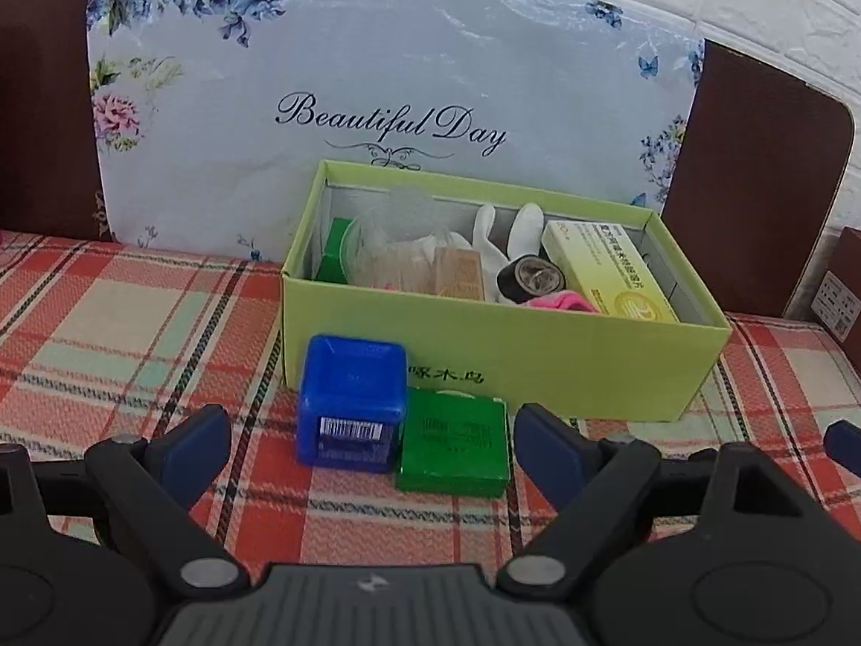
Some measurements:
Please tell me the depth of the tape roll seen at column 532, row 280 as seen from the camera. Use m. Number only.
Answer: 0.358
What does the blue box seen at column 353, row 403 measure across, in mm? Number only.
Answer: 54
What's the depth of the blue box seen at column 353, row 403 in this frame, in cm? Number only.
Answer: 27.0
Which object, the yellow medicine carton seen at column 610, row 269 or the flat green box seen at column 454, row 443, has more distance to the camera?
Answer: yellow medicine carton
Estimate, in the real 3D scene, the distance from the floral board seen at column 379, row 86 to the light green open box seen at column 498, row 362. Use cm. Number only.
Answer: 21.5
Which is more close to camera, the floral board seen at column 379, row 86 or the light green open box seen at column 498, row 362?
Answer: light green open box
